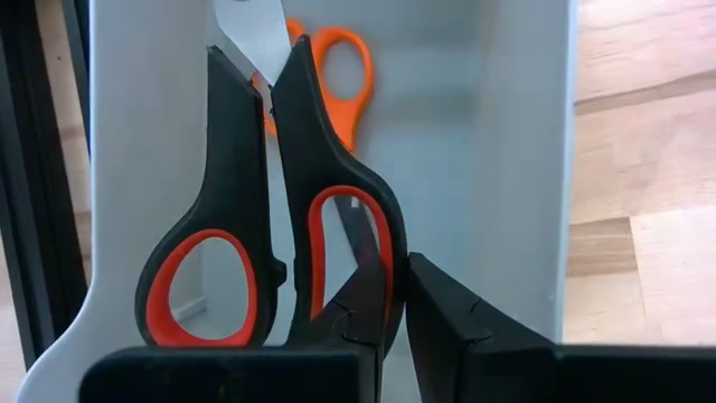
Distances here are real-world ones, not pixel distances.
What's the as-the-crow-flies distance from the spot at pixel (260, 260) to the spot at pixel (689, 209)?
16.5 centimeters

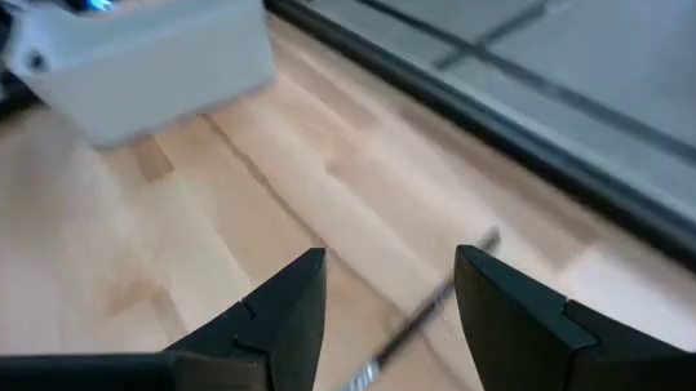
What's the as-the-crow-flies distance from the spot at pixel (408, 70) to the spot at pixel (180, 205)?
21.4 centimeters

